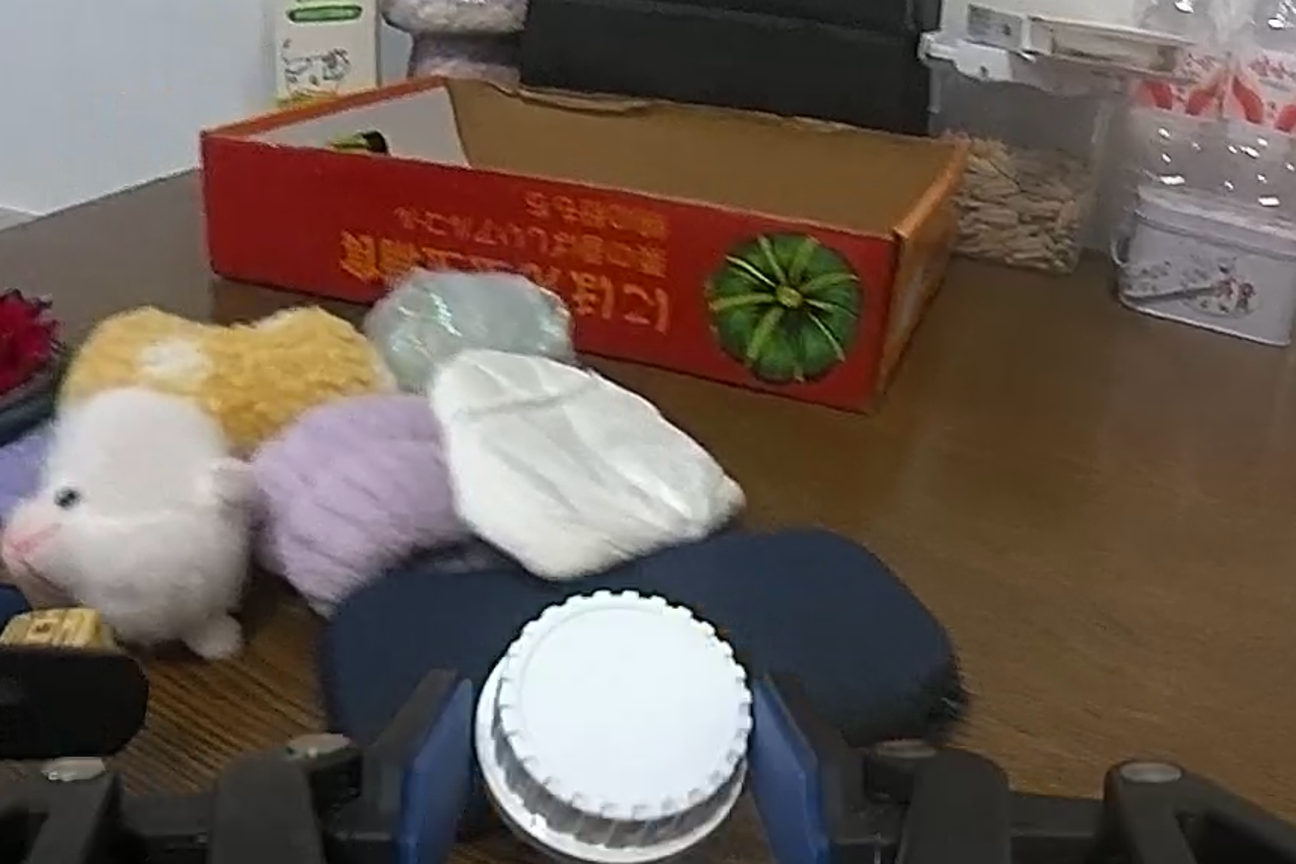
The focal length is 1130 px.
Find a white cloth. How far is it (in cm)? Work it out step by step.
Location: (571, 473)
Edges: (432, 383), (675, 543)
Span in the image = √((675 − 432)² + (543 − 383)²) = 291 px
Physical span ≈ 7.2 cm
Depth = focal length × physical span / span in the image = 1130 × 7.2 / 291 = 28.0 cm
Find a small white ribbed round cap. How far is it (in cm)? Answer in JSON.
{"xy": [612, 725], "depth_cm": 13.9}
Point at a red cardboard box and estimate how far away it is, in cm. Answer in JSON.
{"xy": [739, 248], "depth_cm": 40.7}
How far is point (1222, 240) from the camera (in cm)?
53.2
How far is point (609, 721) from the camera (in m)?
0.139
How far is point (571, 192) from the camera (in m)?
0.425
